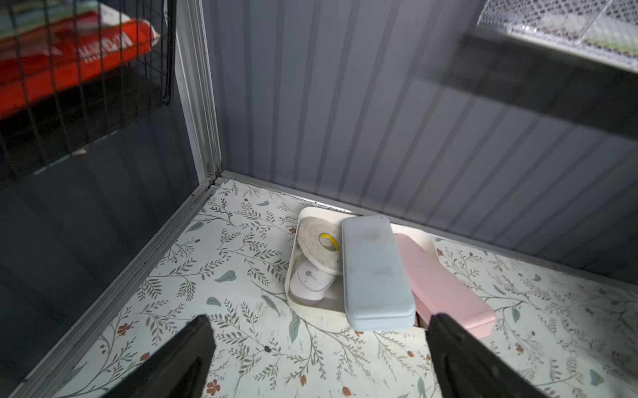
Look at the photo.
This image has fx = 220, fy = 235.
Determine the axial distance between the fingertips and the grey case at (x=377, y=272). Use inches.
6.9

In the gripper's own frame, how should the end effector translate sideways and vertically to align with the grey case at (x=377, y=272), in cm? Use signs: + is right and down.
(8.5, 14.2)

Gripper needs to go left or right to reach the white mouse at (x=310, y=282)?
left

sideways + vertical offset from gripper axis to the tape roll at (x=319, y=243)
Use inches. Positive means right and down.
(0.2, 5.9)

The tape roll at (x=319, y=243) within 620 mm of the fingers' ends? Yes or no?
Yes

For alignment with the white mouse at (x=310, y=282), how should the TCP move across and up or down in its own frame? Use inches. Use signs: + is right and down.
(-0.4, 6.8)

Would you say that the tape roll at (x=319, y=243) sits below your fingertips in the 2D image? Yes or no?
No

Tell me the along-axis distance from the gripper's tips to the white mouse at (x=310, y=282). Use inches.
7.3

